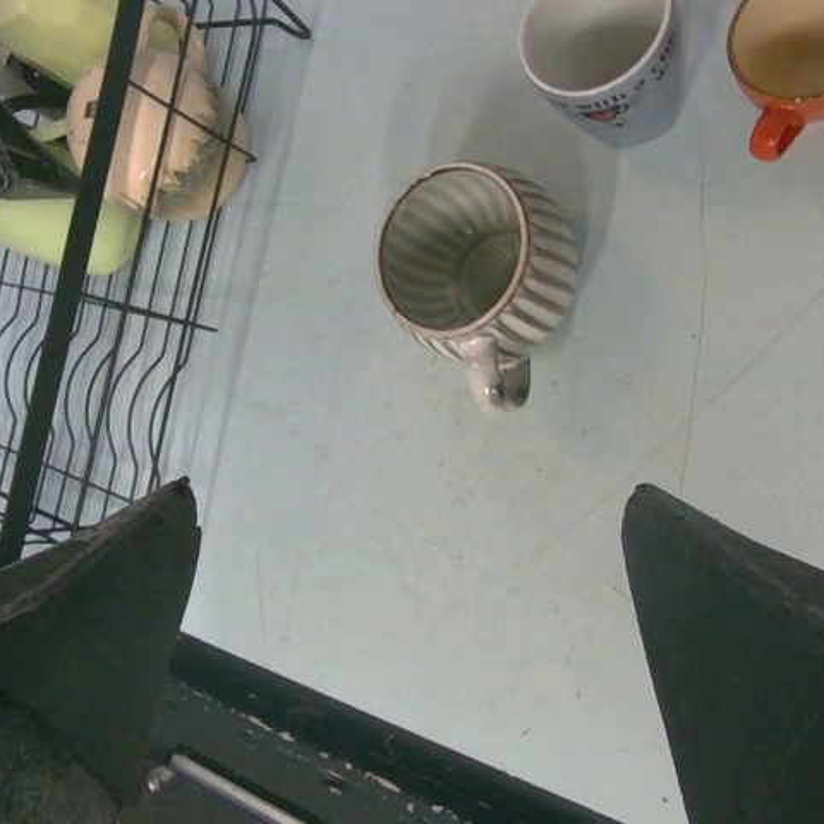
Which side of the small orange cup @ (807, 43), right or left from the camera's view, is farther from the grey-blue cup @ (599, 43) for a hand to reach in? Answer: right
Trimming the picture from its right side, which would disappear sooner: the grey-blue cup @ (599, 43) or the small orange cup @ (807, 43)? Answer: the small orange cup
